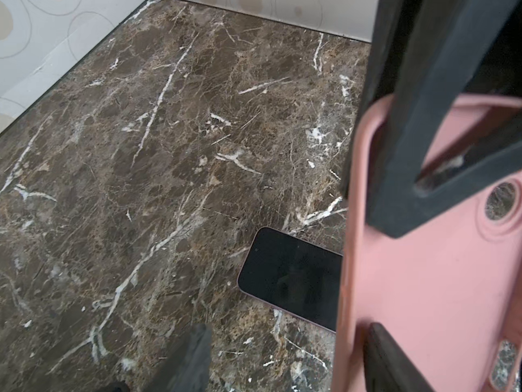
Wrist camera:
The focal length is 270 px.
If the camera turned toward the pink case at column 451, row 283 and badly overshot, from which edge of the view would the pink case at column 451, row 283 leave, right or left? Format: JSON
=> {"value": "left"}
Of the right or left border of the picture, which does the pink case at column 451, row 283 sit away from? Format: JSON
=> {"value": "left"}
